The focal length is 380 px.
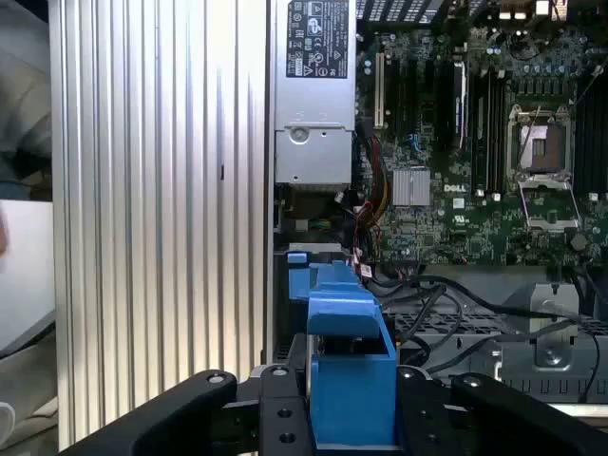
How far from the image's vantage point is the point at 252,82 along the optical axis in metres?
0.46

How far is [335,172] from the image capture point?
30.7 centimetres

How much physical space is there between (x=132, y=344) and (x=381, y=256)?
13.03 inches

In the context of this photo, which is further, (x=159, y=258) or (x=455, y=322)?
(x=159, y=258)

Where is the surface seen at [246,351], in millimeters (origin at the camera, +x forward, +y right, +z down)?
(472, -72, 149)

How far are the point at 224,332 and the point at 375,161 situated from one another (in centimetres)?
27.9

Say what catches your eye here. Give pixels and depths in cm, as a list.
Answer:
- blue carrier (347, 332): 10.4 cm

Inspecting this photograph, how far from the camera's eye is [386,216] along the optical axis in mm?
452

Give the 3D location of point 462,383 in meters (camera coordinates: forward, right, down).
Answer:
(0.109, 0.046, 0.044)

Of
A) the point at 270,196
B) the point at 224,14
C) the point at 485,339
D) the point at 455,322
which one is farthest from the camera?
the point at 224,14

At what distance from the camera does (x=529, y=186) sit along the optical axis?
44.1cm

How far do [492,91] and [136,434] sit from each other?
48.4 centimetres

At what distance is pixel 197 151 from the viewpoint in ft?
1.53

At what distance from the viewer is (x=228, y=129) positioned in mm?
466

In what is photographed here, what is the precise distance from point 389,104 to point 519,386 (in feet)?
1.10

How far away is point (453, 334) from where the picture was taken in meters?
0.38

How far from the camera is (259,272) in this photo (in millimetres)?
470

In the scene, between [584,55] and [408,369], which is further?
[584,55]
